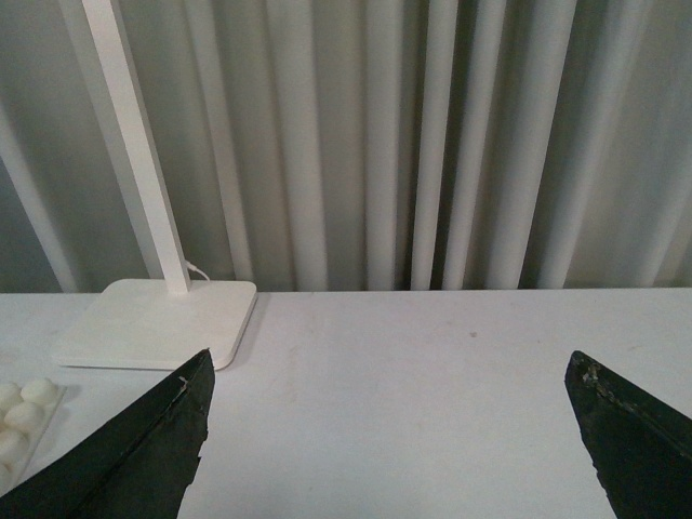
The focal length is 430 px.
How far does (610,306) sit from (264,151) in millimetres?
499

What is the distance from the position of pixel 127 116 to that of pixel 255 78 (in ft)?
0.522

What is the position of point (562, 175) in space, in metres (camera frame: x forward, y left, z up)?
(0.544, -0.275, 0.113)

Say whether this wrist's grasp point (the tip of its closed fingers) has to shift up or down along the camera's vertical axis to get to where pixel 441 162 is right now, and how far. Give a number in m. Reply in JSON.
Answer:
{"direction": "up", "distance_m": 0.149}

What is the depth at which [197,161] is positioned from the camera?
22.69 inches

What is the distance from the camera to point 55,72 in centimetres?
52.4

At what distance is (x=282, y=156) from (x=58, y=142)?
29.9 cm

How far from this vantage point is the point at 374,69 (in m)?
0.488

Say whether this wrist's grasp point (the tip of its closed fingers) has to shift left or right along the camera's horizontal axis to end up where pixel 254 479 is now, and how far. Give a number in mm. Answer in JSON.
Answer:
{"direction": "left", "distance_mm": 84}

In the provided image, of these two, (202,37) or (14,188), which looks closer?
(202,37)

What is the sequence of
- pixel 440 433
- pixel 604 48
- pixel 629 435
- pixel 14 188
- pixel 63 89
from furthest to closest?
pixel 14 188 → pixel 63 89 → pixel 604 48 → pixel 440 433 → pixel 629 435

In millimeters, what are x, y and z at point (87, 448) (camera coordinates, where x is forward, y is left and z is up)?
(69, 42, -30)

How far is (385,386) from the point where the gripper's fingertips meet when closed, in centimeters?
36.1

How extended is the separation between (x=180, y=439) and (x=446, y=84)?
1.579ft

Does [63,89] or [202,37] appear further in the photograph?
[63,89]

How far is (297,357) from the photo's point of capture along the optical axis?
48.6 centimetres

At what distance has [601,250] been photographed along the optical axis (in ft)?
2.056

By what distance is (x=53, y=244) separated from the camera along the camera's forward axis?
0.615 metres

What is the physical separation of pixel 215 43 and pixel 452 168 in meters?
0.318

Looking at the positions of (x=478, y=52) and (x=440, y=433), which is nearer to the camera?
(x=440, y=433)

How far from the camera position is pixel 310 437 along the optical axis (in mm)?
392

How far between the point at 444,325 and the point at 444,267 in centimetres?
10.3

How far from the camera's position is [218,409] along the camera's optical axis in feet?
1.382

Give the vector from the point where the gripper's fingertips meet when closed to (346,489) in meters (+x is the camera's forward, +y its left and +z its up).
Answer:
(0.247, 0.008, -0.159)

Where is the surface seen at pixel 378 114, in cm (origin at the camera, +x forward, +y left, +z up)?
(51.1, -3.9, 17.9)

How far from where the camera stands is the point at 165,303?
556mm

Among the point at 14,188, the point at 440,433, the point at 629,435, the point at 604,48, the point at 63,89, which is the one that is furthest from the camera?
the point at 14,188
